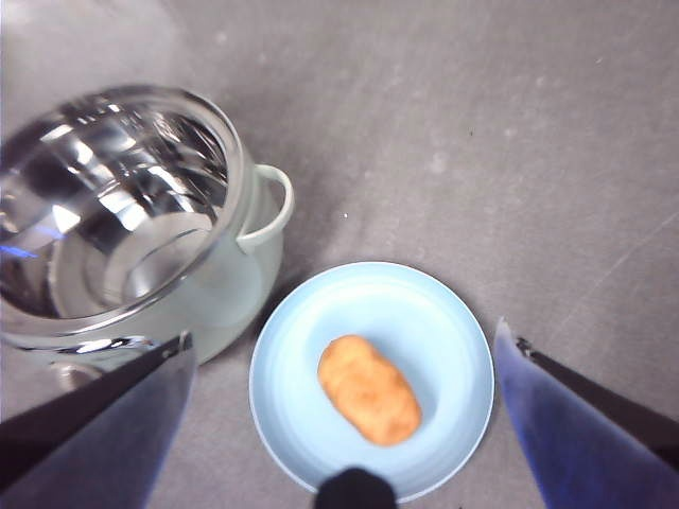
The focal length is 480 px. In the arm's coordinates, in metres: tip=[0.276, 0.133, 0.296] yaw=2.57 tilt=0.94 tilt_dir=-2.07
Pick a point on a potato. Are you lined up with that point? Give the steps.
Potato: pixel (369, 388)
Spot straight below the gripper: (381, 482)
Error right in the picture ≈ -0.005 m
Error up in the picture ≈ 0.055 m
Picture right, in the arm's axes = (cos(yaw), sin(yaw)) = (cos(2.57), sin(2.57)) = (-0.841, 0.541)
Picture up, in the arm's axes = (-sin(yaw), cos(yaw)) = (-0.541, -0.841)
Move = error right × picture right + error up × picture up = -0.005 × (-0.841, 0.541) + 0.055 × (-0.541, -0.841) = (-0.026, -0.049) m
New position = tip + move = (0.276, 0.133) + (-0.026, -0.049) = (0.250, 0.084) m
Distance to move = √((-0.026)² + (-0.049)²) = 0.055 m
Lined up (within 0.02 m)? 0.055 ≥ 0.02, so no
